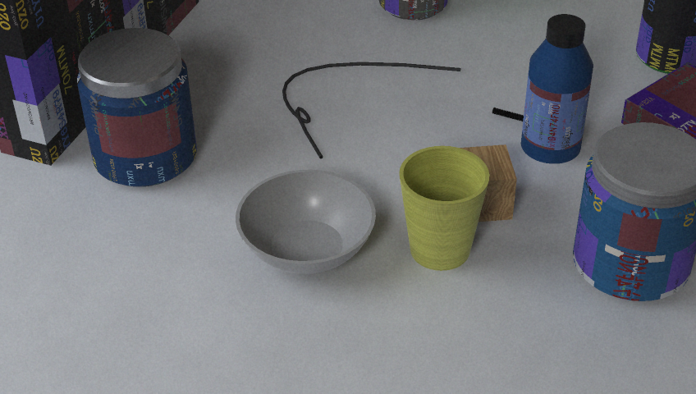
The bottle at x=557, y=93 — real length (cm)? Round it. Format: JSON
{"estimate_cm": 13}
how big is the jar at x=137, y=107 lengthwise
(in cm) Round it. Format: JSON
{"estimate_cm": 13}
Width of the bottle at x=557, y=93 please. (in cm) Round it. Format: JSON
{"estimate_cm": 5}
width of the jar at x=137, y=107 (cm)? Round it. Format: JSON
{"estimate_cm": 9}
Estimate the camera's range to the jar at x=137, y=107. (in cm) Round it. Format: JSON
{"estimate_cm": 92}
